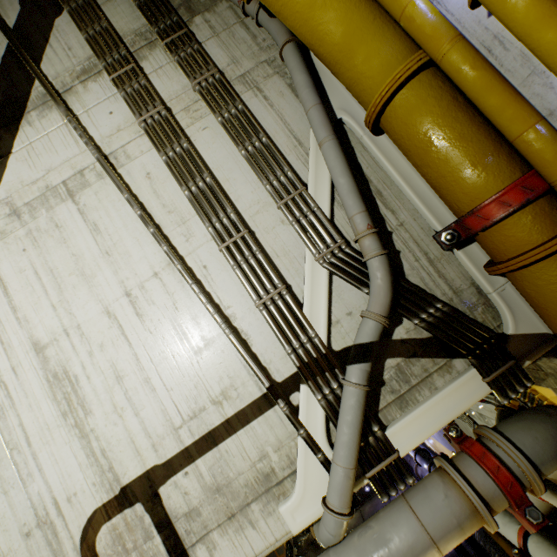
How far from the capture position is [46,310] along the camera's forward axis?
3.54 metres

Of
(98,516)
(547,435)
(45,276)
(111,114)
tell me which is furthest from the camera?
(111,114)

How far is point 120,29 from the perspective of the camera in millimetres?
4258

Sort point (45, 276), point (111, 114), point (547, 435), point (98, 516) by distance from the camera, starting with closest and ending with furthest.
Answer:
point (547, 435) → point (98, 516) → point (45, 276) → point (111, 114)

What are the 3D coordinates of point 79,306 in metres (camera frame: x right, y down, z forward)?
(-2.52, 0.36, 3.53)

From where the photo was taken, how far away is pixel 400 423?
3.05m

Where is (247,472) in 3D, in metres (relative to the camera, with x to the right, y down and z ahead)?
(-0.35, 2.17, 3.12)

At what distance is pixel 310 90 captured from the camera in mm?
3496

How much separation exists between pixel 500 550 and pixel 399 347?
936cm

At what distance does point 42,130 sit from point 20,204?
1125 mm

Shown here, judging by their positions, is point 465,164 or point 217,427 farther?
point 217,427

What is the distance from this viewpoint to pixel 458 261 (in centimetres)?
344

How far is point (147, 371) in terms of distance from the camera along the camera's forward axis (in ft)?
11.0

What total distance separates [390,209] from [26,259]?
15.8 ft

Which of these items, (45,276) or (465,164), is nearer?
(465,164)

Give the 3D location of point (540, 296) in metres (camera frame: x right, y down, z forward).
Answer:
(2.57, 0.18, 2.73)

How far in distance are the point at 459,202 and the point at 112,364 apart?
4360 millimetres

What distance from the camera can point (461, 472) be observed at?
2.63m

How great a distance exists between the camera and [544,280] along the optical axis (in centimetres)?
264

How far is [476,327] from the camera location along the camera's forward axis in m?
3.15

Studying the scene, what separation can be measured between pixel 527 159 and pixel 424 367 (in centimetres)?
227

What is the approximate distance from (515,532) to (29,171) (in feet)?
32.4

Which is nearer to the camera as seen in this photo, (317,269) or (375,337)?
(375,337)
